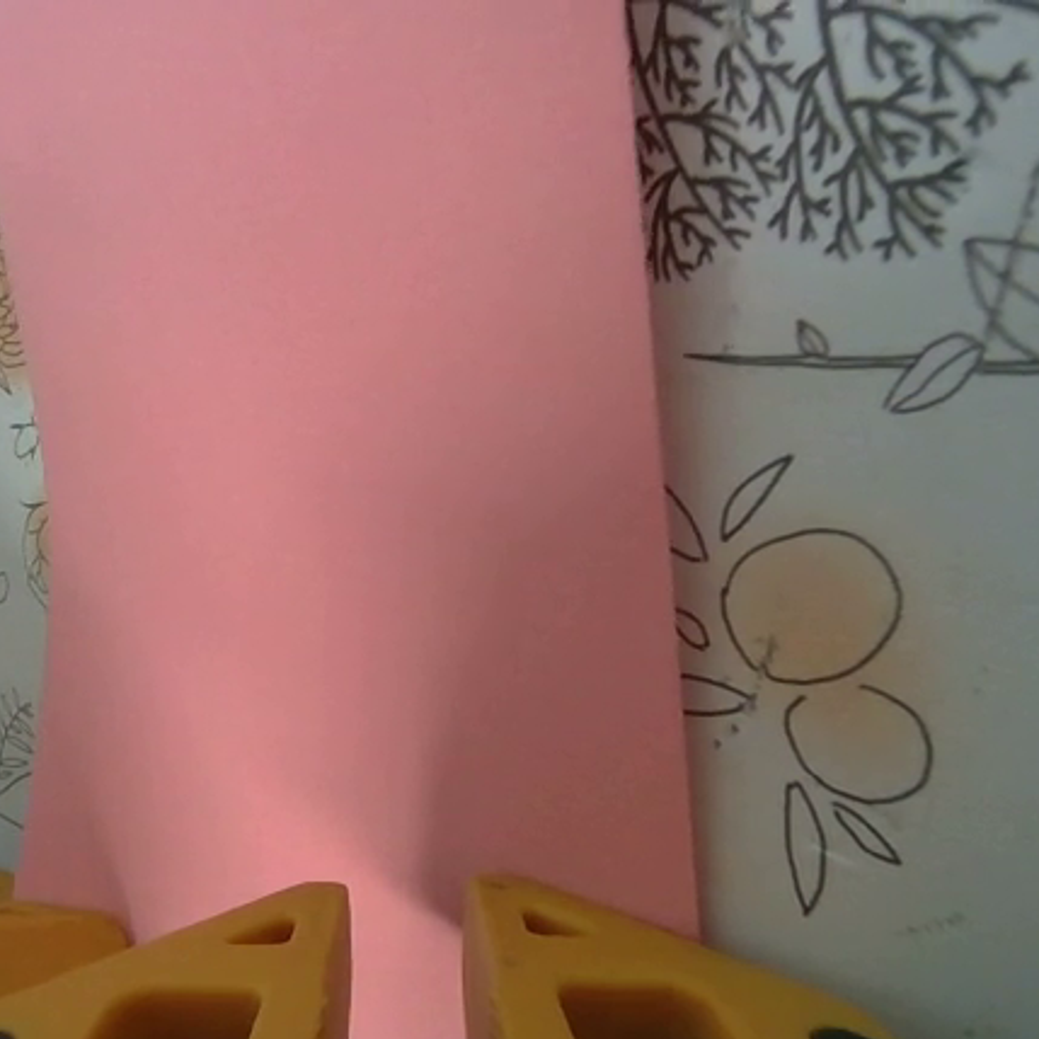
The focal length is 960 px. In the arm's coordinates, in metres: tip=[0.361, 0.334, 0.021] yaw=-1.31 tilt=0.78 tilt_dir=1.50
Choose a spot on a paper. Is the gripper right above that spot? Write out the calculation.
Paper: at (333, 412)
Spot straight below the gripper: (438, 910)
Gap right in the image ≈ -0.013 m
Gap up in the image ≈ 0.049 m
Image right, in the arm's axes = (cos(yaw), sin(yaw)) = (cos(-1.31), sin(-1.31)) = (0.258, -0.966)
Image up, in the arm's axes = (-sin(yaw), cos(yaw)) = (0.966, 0.258)
Move = gap right * image right + gap up * image up = -0.013 * (0.258, -0.966) + 0.049 * (0.966, 0.258) = (0.044, 0.025) m
New position = tip + move = (0.361, 0.334) + (0.044, 0.025) = (0.405, 0.359) m
Distance to move = sqrt(0.044^2 + 0.025^2) = 0.051 m
Lined up (within 0.02 m)? 0.051 >= 0.02, so no
